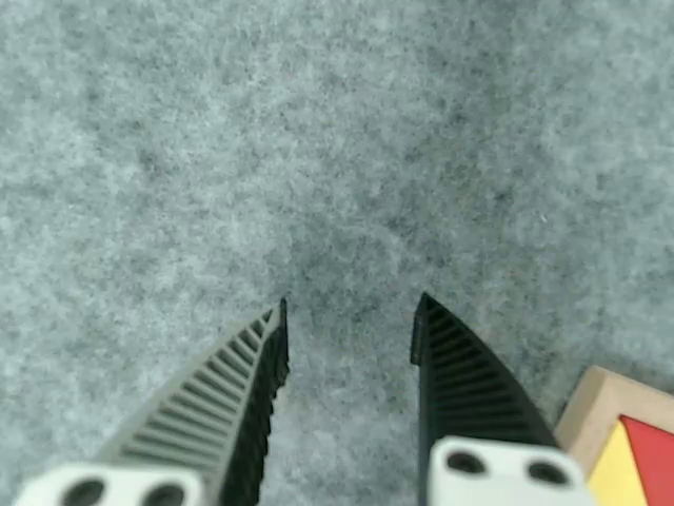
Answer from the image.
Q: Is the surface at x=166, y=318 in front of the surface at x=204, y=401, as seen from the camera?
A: no
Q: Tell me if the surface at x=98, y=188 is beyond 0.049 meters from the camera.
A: yes
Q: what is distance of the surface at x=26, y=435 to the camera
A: 0.129 meters
